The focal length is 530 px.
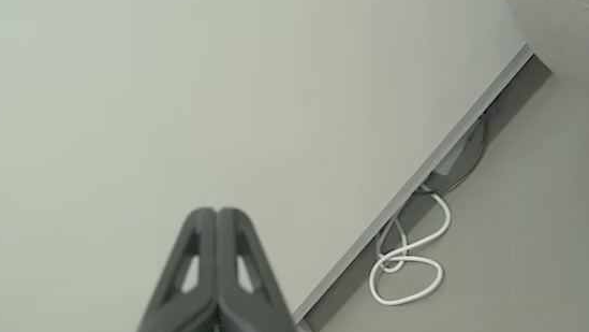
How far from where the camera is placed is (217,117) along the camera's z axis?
74.9 cm

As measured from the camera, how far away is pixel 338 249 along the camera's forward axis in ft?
2.927

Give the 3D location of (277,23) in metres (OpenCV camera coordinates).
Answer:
(-0.026, -0.187, 0.706)

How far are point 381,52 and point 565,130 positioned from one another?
0.267m

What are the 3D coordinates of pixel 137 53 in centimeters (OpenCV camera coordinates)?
(-21.0, -15.0, 68.8)

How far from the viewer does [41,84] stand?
683 millimetres

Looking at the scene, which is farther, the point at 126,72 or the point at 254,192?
the point at 254,192

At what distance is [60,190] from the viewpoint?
75.9 centimetres

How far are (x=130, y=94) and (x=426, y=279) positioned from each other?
52.3 centimetres

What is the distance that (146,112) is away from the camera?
0.728 metres

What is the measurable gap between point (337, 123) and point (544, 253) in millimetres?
315

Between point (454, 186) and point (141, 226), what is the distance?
505 mm

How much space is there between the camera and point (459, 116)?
816mm

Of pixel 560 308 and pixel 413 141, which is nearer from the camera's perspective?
pixel 560 308

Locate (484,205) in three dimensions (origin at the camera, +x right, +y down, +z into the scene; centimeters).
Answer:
(27.3, 6.0, 81.0)

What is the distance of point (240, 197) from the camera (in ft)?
2.657

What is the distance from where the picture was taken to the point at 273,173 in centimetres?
80.5

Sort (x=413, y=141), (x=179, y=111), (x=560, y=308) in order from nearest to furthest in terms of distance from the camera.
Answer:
(x=560, y=308) < (x=179, y=111) < (x=413, y=141)

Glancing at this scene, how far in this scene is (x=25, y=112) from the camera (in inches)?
27.36

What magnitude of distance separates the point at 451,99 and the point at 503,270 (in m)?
0.250

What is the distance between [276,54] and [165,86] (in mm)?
157

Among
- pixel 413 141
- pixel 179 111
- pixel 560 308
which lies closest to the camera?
pixel 560 308

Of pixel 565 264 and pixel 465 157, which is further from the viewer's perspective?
pixel 465 157
